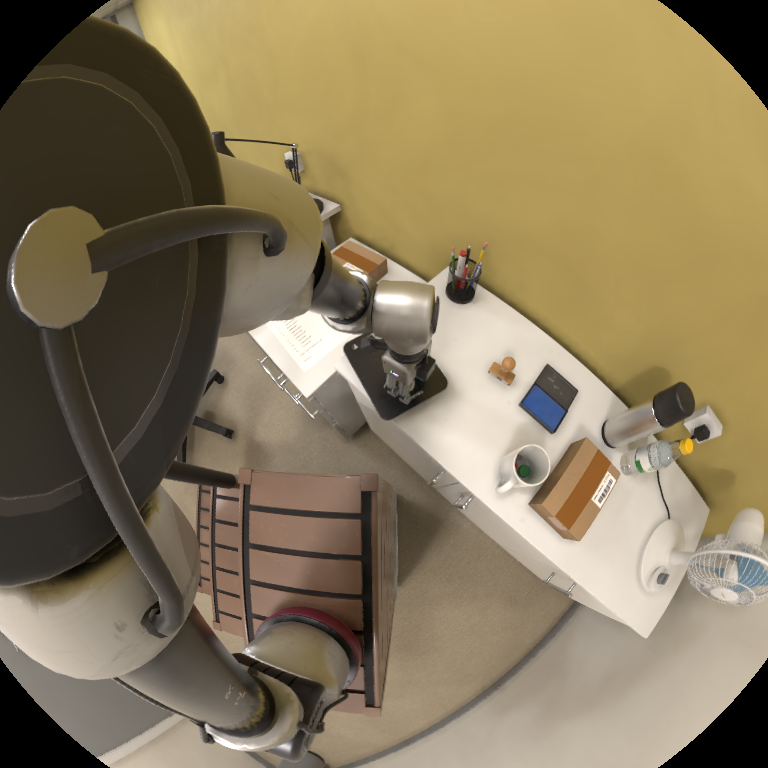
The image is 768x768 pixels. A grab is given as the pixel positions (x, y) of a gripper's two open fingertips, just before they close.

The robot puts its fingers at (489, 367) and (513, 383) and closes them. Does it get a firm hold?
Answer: No

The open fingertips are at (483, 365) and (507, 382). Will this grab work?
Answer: No

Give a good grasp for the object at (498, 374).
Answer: [[494, 360], [518, 375]]

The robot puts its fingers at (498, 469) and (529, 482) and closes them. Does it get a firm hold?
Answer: No

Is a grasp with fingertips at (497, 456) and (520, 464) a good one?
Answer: Yes

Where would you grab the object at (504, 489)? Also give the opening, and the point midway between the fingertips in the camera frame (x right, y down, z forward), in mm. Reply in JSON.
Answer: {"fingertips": [[509, 447], [510, 493]], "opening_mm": 89, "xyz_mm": [240, 164, 487]}

